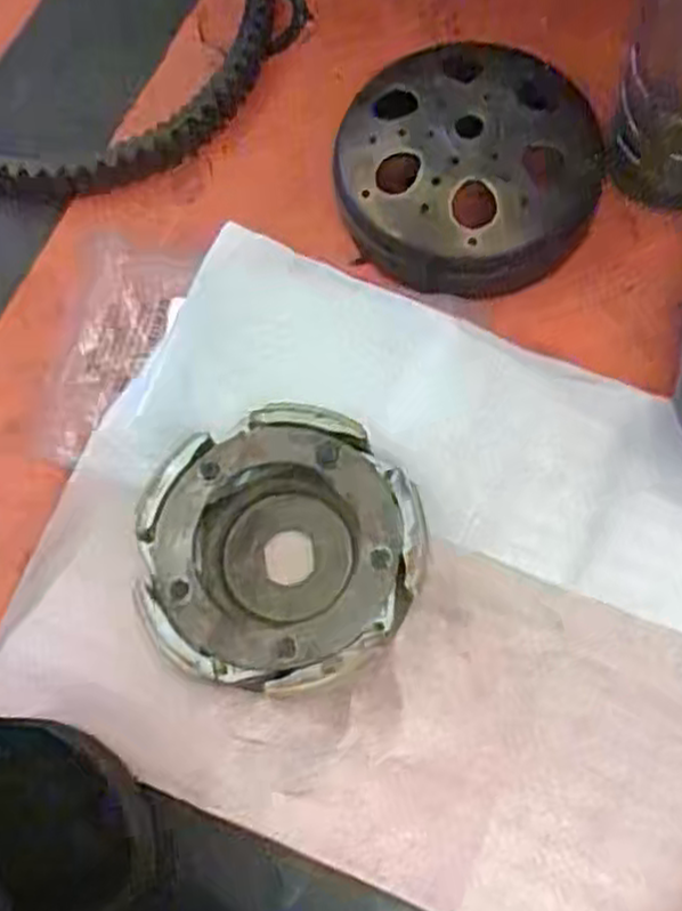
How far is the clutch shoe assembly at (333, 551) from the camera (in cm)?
43.3
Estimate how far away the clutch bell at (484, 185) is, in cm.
49.1
